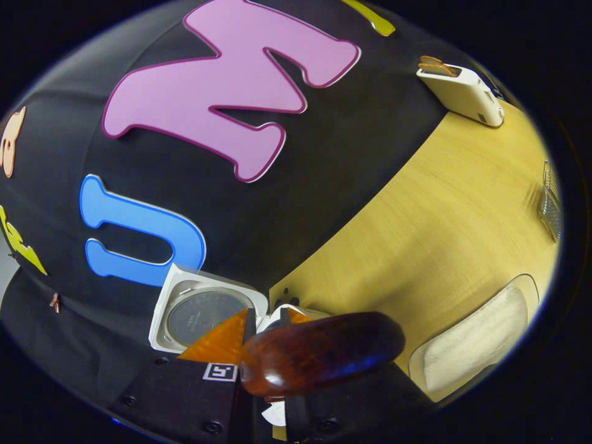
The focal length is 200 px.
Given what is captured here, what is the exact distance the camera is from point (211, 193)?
0.301 meters

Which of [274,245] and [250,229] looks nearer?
[250,229]

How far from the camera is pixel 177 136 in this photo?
0.217 meters

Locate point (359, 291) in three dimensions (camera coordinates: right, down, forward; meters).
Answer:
(0.163, 0.190, 0.442)

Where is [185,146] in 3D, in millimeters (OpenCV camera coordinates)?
(-154, -127, 234)

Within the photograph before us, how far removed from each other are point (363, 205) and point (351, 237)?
0.111 meters

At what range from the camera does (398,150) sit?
40.3 cm

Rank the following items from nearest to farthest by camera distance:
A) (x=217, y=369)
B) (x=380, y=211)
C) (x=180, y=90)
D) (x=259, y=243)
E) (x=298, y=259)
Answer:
(x=217, y=369) → (x=180, y=90) → (x=259, y=243) → (x=380, y=211) → (x=298, y=259)

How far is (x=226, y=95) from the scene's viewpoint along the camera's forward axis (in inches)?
8.12

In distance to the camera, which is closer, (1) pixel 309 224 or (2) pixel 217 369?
(2) pixel 217 369

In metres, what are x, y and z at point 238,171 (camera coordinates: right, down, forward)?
(-0.087, -0.091, 0.293)

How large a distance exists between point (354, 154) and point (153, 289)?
58.0 cm

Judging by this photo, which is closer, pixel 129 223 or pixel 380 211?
pixel 129 223

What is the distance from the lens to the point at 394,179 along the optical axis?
49.5cm

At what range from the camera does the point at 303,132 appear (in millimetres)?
294

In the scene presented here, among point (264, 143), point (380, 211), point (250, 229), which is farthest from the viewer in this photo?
point (380, 211)

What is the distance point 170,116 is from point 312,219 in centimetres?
36.0

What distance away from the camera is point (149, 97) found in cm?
15.9

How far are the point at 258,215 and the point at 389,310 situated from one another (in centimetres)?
35.9

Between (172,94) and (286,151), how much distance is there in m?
0.203

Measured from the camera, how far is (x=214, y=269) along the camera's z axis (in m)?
0.427

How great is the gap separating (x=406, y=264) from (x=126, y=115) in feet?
1.925

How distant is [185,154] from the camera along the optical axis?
242mm
